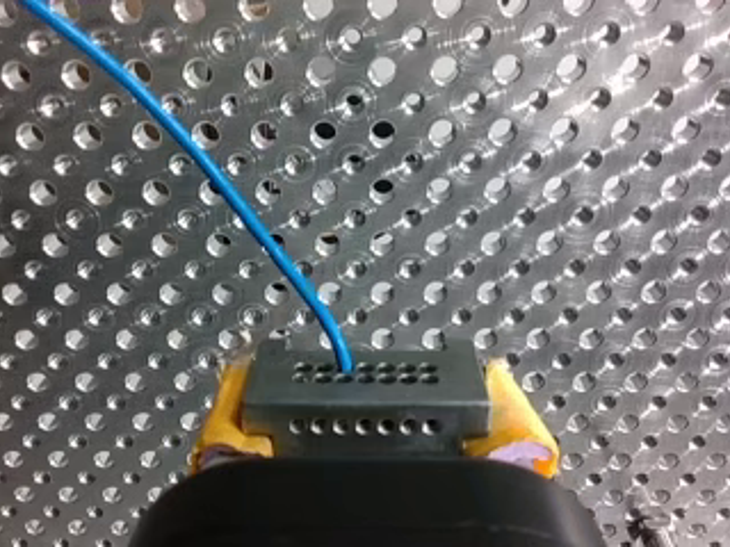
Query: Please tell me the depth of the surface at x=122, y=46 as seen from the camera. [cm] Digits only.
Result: 22.3
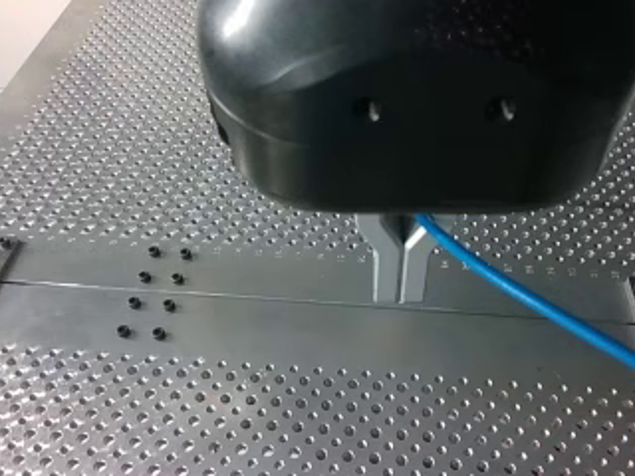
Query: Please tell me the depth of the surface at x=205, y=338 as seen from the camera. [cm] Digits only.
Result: 52.0
